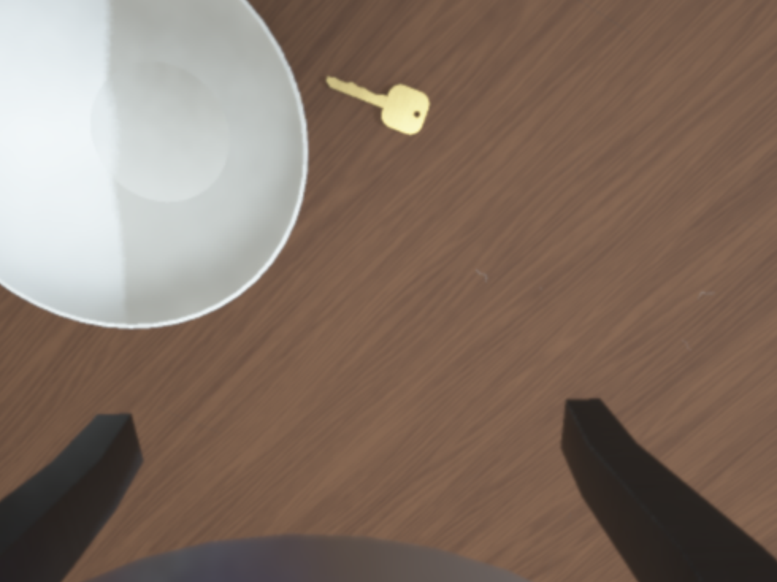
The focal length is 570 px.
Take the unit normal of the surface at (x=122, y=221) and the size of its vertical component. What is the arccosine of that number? about 39 deg
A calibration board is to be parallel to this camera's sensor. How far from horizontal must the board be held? about 19 deg
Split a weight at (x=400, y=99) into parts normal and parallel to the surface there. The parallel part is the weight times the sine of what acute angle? about 1 deg
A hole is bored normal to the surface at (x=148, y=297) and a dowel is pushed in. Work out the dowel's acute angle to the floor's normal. about 66 deg
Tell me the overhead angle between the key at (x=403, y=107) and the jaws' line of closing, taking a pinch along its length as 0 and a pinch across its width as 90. about 22 deg
